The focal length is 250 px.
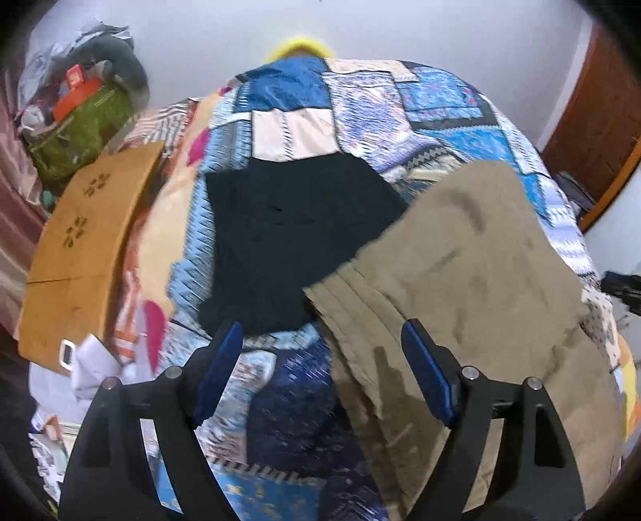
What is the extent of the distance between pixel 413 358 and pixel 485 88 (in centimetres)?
189.6

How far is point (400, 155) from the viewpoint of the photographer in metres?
0.365

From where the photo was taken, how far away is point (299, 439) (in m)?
0.156

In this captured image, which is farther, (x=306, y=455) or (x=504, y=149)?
(x=504, y=149)

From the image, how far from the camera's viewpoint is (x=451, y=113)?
431mm

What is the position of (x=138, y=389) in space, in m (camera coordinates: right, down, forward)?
(-0.061, 0.043, 0.056)

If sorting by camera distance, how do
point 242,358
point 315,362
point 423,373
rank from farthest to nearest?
point 242,358 > point 315,362 > point 423,373

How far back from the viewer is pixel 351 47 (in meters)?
0.918

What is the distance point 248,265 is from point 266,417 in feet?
0.528

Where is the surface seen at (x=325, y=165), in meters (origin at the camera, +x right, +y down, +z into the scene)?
(0.006, -0.146, 0.365)

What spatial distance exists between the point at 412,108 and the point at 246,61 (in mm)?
1002

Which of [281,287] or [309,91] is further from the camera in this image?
[309,91]

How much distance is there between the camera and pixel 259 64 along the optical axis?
0.944 meters

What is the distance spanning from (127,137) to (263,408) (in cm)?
79.1

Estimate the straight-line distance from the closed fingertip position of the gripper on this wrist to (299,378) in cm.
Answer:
9.8

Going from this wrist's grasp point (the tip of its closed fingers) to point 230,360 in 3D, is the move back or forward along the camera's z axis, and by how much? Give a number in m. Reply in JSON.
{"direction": "back", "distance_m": 0.041}

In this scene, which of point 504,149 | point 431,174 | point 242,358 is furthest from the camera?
point 504,149

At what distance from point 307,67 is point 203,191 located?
1.289 ft

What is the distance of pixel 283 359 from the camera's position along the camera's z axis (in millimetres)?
230

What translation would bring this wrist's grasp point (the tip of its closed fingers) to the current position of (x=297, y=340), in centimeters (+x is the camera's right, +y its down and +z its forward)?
(-2.4, 4.8, 11.0)

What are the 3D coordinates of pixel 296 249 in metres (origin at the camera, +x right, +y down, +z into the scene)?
(-0.029, -0.010, 0.282)

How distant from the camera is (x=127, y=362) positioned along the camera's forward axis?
0.820ft

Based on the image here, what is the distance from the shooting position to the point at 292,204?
32.3 centimetres

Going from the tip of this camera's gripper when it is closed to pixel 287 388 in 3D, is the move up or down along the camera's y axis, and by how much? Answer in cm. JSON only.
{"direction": "down", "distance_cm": 7.7}

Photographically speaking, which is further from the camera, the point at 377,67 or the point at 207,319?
the point at 377,67

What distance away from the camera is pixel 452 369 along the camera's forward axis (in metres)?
0.071

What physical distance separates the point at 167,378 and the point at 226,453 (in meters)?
0.157
